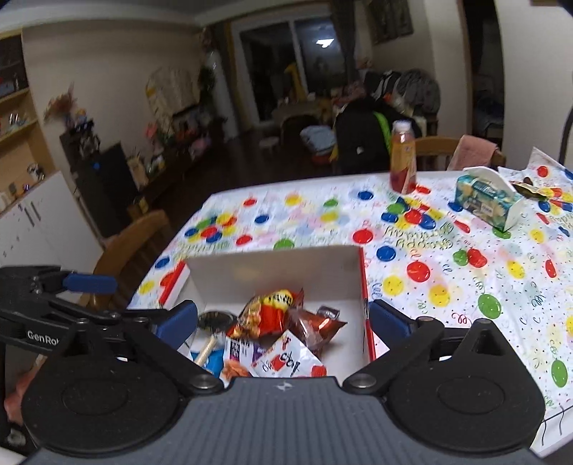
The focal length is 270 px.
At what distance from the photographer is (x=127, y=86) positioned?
2454mm

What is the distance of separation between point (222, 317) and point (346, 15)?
16.763 ft

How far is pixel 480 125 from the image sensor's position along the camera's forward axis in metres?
2.494

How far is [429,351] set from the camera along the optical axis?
70 mm

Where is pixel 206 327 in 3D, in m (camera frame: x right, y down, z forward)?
(-0.120, 0.138, 0.391)

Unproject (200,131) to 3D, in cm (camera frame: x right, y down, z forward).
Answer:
(-129.2, -166.9, 381.5)

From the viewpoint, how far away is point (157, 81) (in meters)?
2.895

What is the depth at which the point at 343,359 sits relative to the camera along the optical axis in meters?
0.333

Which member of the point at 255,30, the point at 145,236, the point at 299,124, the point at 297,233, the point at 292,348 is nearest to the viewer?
the point at 292,348

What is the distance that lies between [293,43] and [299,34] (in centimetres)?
21.2

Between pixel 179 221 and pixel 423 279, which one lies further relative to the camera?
pixel 179 221

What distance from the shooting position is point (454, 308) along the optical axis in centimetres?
34.9

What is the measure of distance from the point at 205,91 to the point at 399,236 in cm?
463.6

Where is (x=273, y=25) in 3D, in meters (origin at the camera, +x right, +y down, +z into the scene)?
(-0.191, -3.882, 3.738)

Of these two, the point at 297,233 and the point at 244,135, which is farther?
the point at 244,135

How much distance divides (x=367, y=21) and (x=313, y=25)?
0.990 meters

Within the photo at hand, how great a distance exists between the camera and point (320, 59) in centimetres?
404.6

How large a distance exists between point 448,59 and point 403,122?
1816 millimetres

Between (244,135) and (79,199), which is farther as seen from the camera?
(244,135)

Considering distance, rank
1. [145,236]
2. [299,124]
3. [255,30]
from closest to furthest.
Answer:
[145,236]
[299,124]
[255,30]

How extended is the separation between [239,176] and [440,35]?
8.254ft

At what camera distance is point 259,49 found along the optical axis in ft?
13.344

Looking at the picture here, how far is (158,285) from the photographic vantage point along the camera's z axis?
0.538 meters
